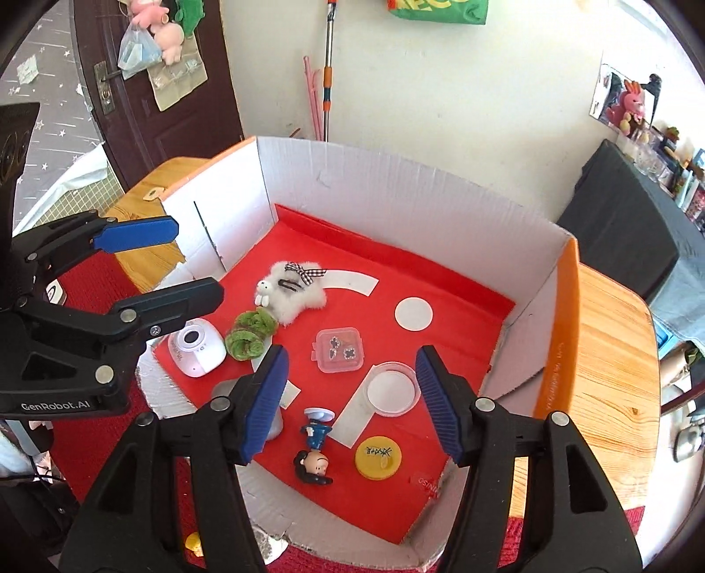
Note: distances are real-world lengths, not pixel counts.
Query: Measure how far pixel (322, 314) and pixel (579, 219) are from each other. Reply in plain English.
Result: Approximately 1.043 m.
Query: Would you say pixel (226, 131) sits under 0.58 m away from the camera? (Y/N)
Result: N
Query: Pixel (322, 314) vs pixel (176, 126): is the first one farther from the camera? (Y/N)
Result: N
Query: Tell me the distance from the viewpoint to pixel (302, 128). Reply in plain English.
Result: Pixel (302, 128) sits about 1.277 m away.
Query: Quick one: depth of pixel (319, 54)? Reply in plain English.
Result: Roughly 0.901 m.
Query: In this photo, does pixel (555, 157) lie less than 0.35 m from the point the shot was taken from? (Y/N)
Result: N
Query: Estimate depth: pixel (579, 219). Reply in plain English.
Result: Roughly 0.731 m.
Query: how far pixel (226, 131) from pixel (302, 128)
Reply in plain English.
Result: Around 0.521 m.
